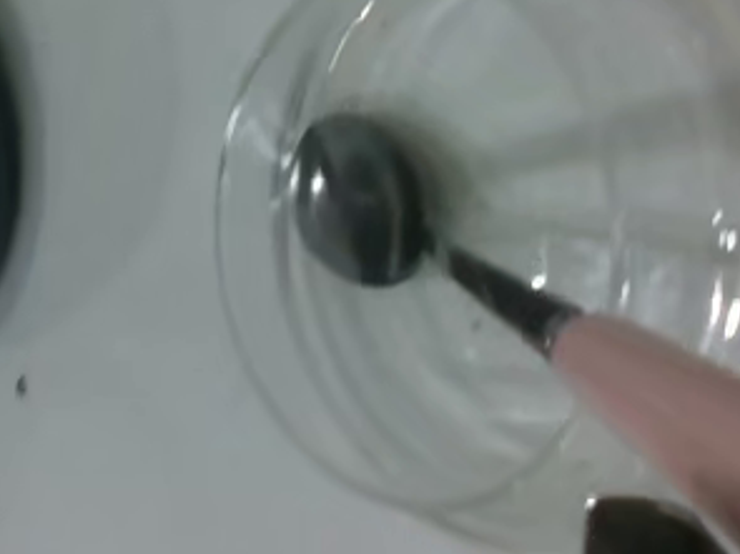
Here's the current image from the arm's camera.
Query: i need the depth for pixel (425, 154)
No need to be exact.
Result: About 9 inches.
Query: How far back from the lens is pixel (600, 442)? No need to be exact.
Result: About 8 inches.
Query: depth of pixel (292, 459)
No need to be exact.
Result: About 10 inches.
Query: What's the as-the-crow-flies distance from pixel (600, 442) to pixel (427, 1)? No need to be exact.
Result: About 3 inches.
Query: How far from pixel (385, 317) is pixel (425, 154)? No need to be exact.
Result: About 1 inch.
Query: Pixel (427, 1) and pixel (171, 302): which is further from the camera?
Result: Pixel (171, 302).
